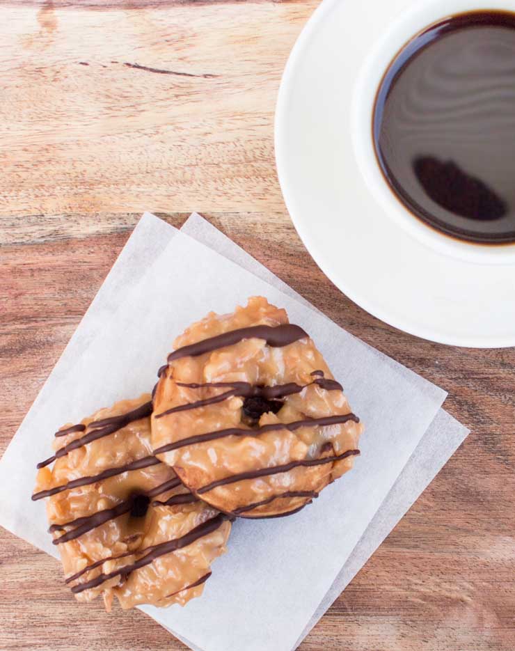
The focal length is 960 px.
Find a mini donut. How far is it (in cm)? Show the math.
Location: (252, 414)
Endpoints: (197, 322), (306, 502)
Apparent size = √((306 - 197)² + (502 - 322)²) = 210 px
Real size ≈ 6.7 cm
Distance from the camera = focal length · real size / apparent size = 960 · 6.7 / 210 = 30.6 cm
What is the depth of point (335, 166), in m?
0.310
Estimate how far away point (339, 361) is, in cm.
34.9
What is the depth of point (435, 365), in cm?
35.0
